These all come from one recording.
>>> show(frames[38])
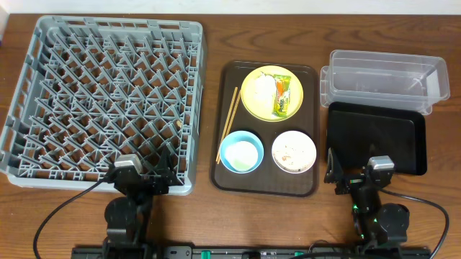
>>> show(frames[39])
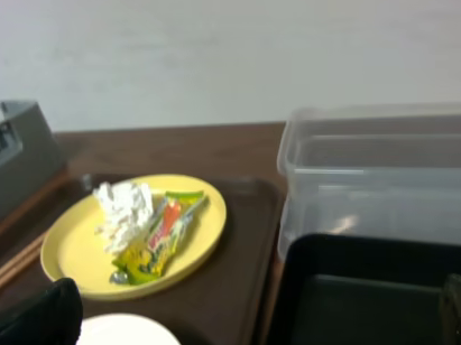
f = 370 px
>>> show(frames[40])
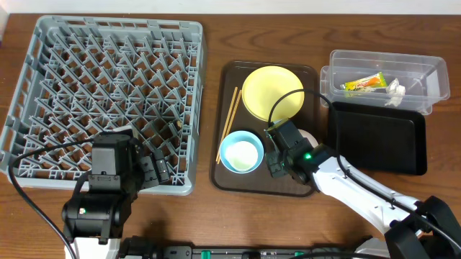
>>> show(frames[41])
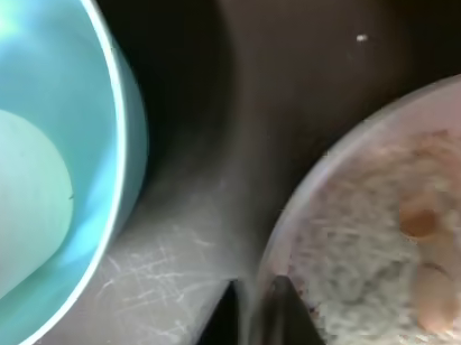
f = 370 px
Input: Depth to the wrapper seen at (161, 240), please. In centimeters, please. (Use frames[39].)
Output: 36.5 cm.
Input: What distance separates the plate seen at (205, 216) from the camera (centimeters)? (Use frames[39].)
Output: Roughly 39.4 cm.
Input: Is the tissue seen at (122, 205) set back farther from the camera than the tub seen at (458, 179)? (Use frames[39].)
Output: Yes
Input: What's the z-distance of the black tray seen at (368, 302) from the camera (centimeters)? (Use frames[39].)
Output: It's about 28.0 cm away.
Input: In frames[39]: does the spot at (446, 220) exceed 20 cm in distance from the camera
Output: Yes
